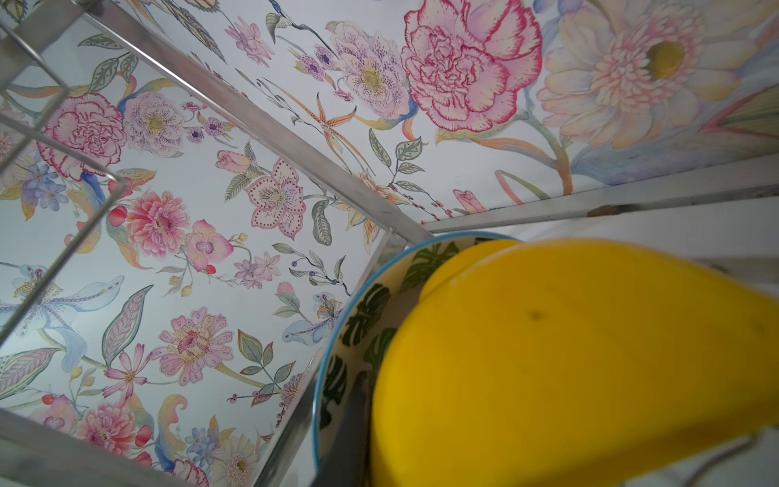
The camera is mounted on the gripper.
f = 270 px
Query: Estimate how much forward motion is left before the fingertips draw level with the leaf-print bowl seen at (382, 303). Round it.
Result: 0.02 meters
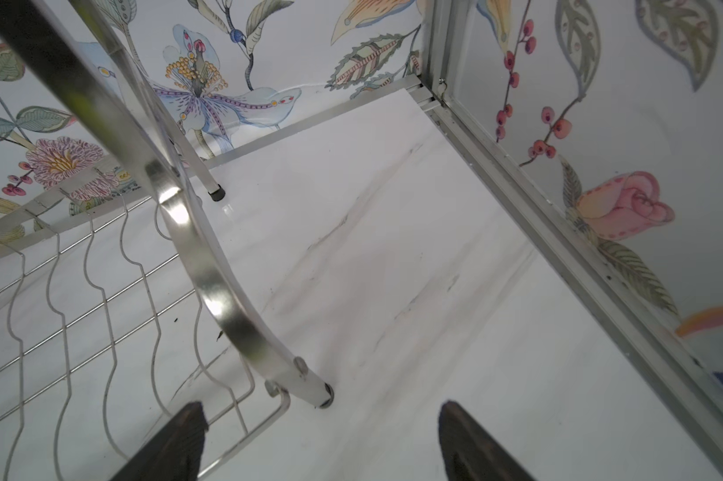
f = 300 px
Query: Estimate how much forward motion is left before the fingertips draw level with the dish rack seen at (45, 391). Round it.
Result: 0.12 meters
